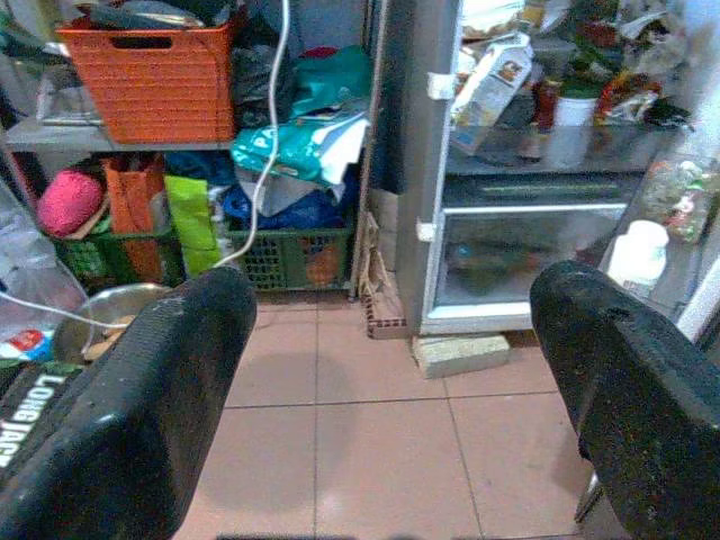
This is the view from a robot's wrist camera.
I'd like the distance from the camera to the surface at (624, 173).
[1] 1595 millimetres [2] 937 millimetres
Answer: 2
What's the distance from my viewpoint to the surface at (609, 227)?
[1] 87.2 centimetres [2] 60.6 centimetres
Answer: 1
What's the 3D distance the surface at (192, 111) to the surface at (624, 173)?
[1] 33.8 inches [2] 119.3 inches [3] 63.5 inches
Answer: 1
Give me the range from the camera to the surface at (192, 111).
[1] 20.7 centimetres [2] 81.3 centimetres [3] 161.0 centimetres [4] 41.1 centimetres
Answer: 2
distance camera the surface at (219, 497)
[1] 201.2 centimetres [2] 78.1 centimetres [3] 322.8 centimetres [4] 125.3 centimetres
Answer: 2
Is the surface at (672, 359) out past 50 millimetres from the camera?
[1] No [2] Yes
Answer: 2
